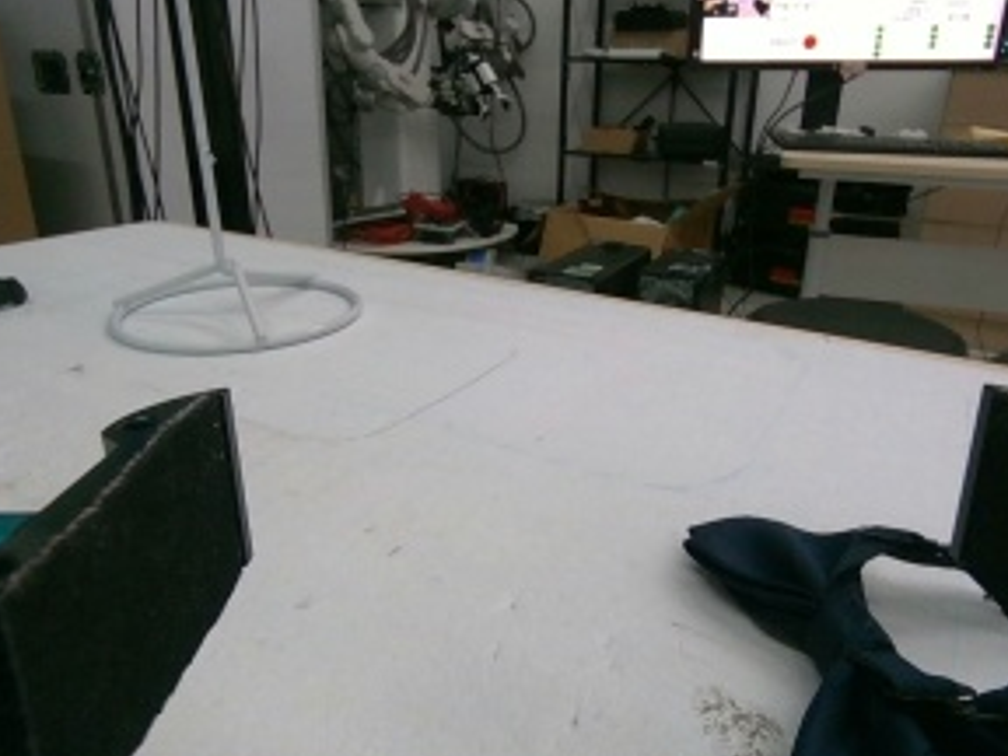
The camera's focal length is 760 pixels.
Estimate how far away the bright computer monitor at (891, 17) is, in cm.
142.5
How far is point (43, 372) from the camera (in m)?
0.352
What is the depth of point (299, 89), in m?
2.231
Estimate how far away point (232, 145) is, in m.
1.193
